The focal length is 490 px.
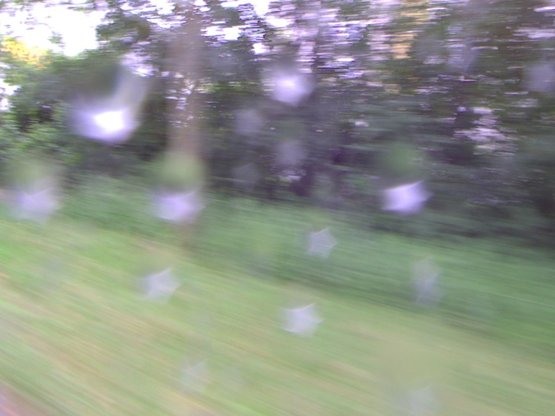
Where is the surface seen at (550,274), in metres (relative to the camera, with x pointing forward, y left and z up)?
(6.45, -3.77, -0.89)

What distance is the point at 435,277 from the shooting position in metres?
5.23

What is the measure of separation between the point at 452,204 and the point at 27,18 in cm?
1429

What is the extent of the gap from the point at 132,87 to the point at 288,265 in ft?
29.2

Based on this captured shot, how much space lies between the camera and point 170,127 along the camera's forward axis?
52.3ft

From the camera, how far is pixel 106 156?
49.0 feet

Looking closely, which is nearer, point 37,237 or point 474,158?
point 37,237

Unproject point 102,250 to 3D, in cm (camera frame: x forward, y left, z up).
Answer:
(701, 237, -55)

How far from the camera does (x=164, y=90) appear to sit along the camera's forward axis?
15584mm

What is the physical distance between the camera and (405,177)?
9.41m

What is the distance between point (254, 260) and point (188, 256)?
968mm

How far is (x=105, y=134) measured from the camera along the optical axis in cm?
1623

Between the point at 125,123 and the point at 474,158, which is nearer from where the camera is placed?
the point at 474,158

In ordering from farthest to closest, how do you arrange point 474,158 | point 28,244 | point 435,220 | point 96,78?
point 96,78 > point 474,158 > point 435,220 > point 28,244

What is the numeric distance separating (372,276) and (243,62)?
771cm

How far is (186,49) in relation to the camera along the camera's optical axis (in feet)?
24.2

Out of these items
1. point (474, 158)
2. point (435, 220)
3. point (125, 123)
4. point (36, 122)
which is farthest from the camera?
point (36, 122)

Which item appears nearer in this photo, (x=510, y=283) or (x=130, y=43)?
(x=510, y=283)

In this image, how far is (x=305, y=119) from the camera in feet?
40.5

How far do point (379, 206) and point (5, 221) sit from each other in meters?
7.66

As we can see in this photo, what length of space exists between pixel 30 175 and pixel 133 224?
9915mm

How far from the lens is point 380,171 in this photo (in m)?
11.0

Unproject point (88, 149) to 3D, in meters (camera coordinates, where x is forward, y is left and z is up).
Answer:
(15.61, 5.72, 1.73)
